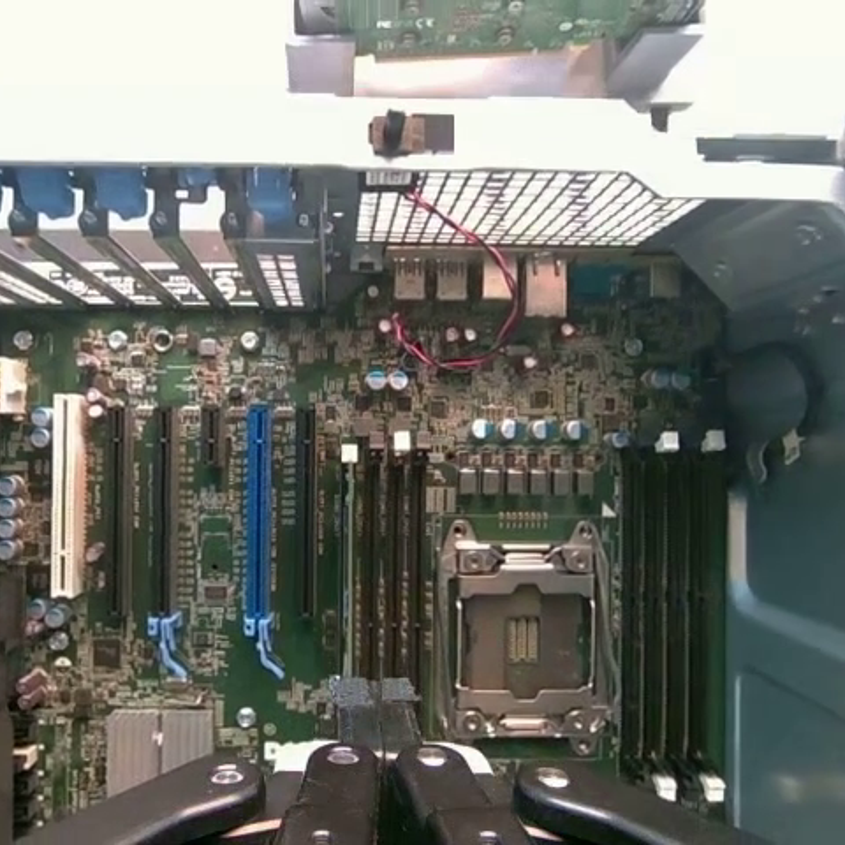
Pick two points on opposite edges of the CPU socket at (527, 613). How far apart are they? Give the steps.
Physical size ≈ 8.5 cm
Edges: (526, 735), (528, 542)
Apparent size = √((528 - 526)² + (735 - 542)²) = 193 px
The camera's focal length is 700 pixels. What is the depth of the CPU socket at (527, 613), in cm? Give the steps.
Distance = focal length · physical size / apparent size = 700 · 8.5 / 193 = 30.8 cm
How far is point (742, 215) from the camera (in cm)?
21.9
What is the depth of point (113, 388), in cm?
30.8
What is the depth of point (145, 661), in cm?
30.6
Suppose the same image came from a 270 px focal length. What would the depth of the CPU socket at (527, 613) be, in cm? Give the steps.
Distance = focal length · physical size / apparent size = 270 · 8.5 / 193 = 11.9 cm
